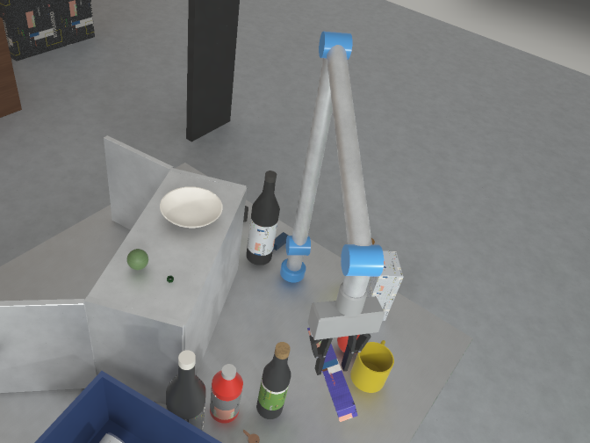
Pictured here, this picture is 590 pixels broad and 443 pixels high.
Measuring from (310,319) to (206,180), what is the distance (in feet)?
1.632

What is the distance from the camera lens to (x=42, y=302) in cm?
99.0

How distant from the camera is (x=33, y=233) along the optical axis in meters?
2.451

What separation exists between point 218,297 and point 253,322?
0.483 ft

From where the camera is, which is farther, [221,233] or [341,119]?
[221,233]

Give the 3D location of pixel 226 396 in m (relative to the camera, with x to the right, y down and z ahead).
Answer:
(-0.143, 0.363, 1.112)

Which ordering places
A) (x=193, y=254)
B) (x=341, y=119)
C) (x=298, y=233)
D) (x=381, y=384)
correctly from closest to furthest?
(x=341, y=119) → (x=193, y=254) → (x=381, y=384) → (x=298, y=233)

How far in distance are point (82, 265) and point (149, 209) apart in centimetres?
37.2

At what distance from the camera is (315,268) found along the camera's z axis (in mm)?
1579

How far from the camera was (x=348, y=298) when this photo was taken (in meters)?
0.948

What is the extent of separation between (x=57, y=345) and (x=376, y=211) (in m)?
2.108

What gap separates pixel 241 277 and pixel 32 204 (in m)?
1.585

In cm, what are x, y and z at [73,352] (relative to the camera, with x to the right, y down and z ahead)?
(-45.8, 27.1, 109.6)

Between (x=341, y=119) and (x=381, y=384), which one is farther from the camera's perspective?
(x=381, y=384)

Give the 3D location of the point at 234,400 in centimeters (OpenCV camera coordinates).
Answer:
(-12.7, 37.7, 113.2)

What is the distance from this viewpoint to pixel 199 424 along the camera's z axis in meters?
1.063

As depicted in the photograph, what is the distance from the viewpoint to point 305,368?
4.333ft

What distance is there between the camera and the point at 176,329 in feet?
3.296

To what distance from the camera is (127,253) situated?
1113mm

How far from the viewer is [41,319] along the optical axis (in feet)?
3.320

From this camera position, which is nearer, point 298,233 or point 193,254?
point 193,254

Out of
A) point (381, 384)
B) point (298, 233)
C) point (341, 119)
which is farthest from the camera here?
point (298, 233)

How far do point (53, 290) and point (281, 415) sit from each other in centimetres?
67.0
